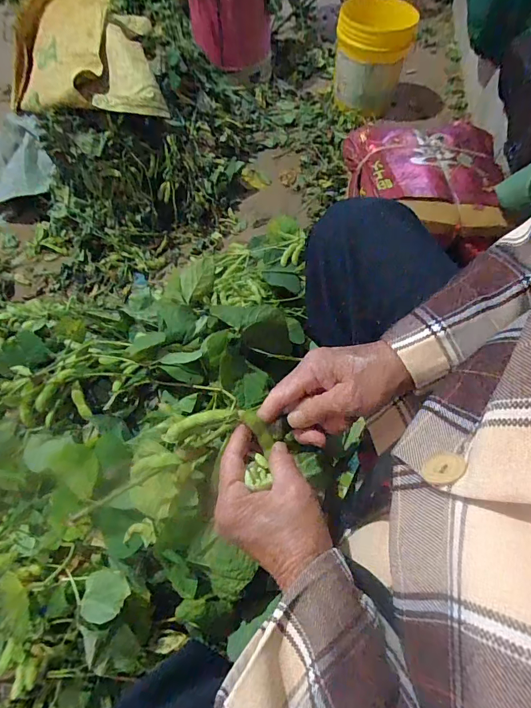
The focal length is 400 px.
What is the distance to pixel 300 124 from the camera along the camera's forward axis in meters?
1.33

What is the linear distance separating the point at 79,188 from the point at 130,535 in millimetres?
933

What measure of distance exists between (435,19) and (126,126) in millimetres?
1458

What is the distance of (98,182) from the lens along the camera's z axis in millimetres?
966

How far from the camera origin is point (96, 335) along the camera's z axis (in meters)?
0.48

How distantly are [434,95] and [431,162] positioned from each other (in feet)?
2.53

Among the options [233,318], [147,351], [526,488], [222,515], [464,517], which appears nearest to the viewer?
[526,488]

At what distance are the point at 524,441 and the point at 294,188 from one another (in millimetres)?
1189

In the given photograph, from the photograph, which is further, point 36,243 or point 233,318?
point 36,243

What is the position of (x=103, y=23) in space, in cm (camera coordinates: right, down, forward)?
(-35.6, -72.0, 89.2)

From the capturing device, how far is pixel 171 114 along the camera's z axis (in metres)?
0.99

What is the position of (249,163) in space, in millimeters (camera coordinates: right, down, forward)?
(-50, -572, 1220)

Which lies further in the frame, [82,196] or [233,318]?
[82,196]

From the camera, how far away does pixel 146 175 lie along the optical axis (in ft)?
3.27

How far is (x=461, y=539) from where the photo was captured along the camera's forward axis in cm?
16.9

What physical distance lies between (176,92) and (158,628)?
1139 millimetres

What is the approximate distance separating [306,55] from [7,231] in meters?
1.17

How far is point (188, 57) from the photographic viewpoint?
1076 millimetres

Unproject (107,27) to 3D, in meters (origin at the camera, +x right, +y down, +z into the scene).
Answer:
(-0.349, -0.712, 0.894)

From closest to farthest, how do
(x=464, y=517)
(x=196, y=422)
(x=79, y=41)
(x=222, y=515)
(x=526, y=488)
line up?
(x=526, y=488) < (x=464, y=517) < (x=222, y=515) < (x=196, y=422) < (x=79, y=41)

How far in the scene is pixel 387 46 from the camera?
121.4 cm

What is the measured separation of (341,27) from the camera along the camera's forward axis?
1164 millimetres

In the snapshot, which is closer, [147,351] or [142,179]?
[147,351]
